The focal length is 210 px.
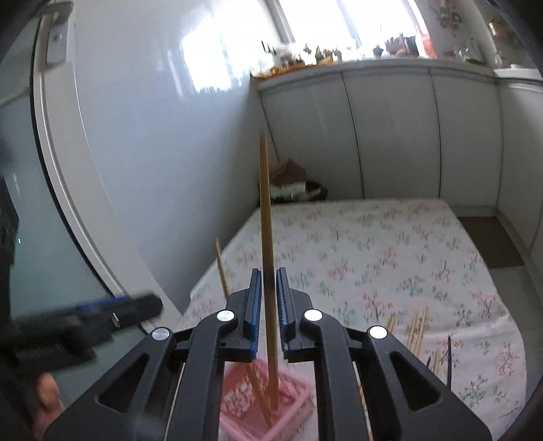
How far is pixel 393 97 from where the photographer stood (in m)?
0.62

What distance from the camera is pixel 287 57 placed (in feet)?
3.64

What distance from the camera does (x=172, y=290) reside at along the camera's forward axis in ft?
1.59

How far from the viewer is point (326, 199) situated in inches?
39.92

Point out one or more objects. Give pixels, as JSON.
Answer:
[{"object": "pink basket", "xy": [295, 400]}]

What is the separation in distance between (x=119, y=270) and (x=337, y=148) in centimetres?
90.6

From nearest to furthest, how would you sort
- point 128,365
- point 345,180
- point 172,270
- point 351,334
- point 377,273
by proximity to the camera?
point 128,365 → point 351,334 → point 377,273 → point 172,270 → point 345,180

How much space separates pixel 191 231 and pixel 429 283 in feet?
1.86

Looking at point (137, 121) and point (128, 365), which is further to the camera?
point (137, 121)

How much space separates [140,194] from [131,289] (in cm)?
23.1

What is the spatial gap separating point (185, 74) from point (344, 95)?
0.62 metres

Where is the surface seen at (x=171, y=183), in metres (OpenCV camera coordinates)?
(-0.247, -0.107, 0.492)

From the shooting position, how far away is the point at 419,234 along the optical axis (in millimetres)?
360

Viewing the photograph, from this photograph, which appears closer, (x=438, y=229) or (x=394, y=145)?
(x=438, y=229)

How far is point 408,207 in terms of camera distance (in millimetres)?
442

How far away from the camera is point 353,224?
46.5 cm

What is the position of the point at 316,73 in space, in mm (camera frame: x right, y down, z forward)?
(205, -637, 693)

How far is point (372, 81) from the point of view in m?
0.62
